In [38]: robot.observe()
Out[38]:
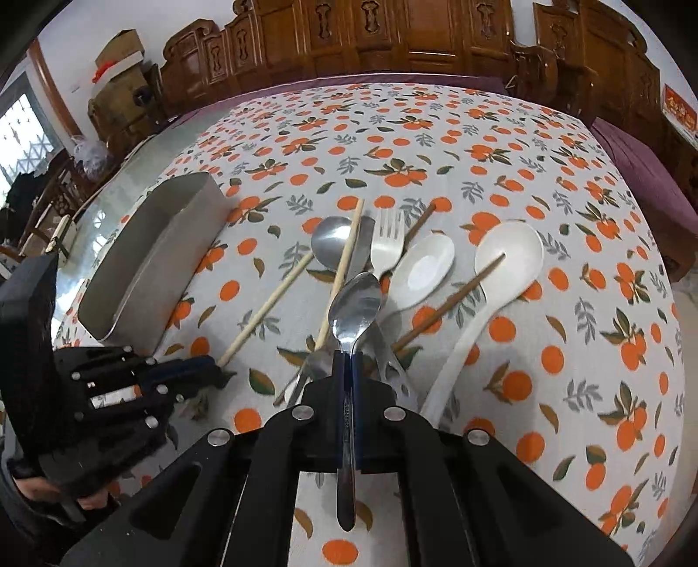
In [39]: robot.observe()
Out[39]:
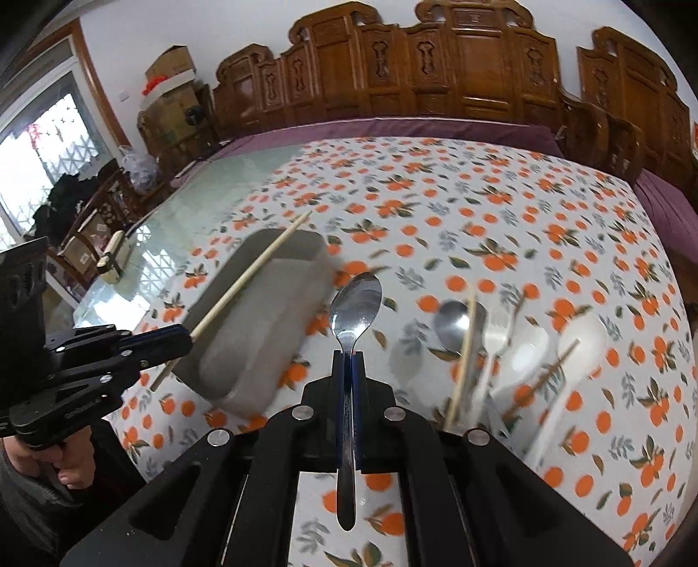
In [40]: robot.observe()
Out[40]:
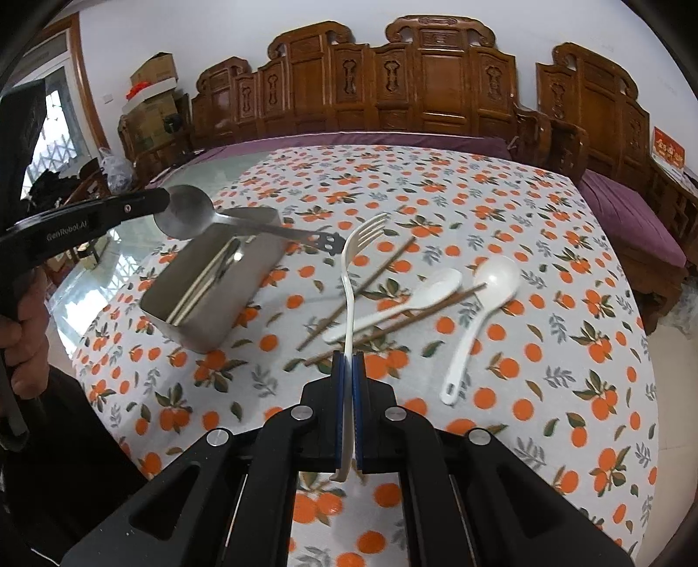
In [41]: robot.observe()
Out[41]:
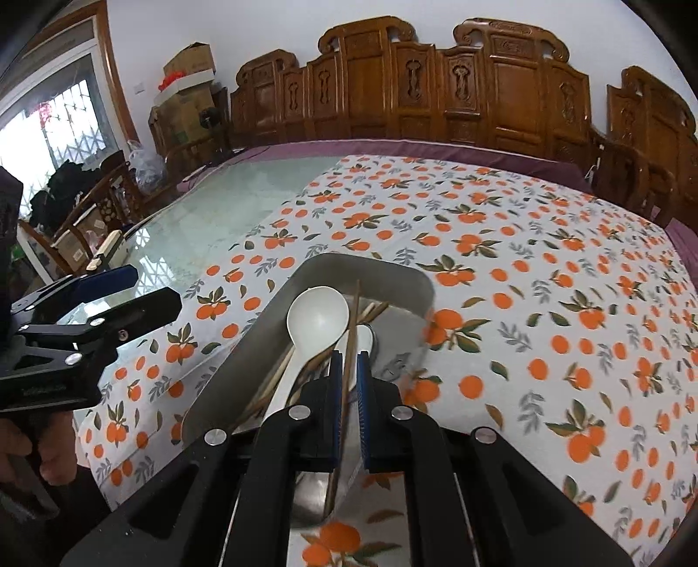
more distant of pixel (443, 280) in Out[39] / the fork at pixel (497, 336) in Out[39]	pixel (443, 280) in Out[39]
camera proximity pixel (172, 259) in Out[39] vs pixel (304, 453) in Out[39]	pixel (304, 453) in Out[39]
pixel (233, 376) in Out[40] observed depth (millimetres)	243
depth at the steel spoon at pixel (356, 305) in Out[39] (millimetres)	137
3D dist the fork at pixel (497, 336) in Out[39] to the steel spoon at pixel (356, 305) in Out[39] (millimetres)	165
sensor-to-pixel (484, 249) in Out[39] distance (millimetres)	292
